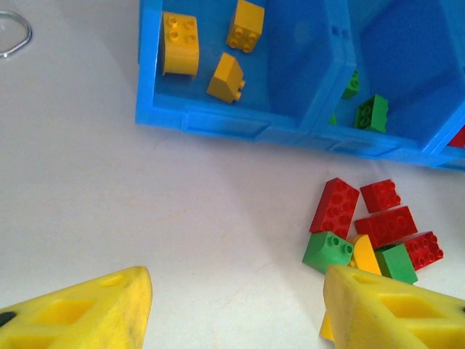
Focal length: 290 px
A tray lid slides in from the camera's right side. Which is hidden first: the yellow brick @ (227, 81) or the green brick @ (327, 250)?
the green brick

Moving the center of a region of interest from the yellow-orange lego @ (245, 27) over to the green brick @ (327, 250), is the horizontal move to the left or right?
right

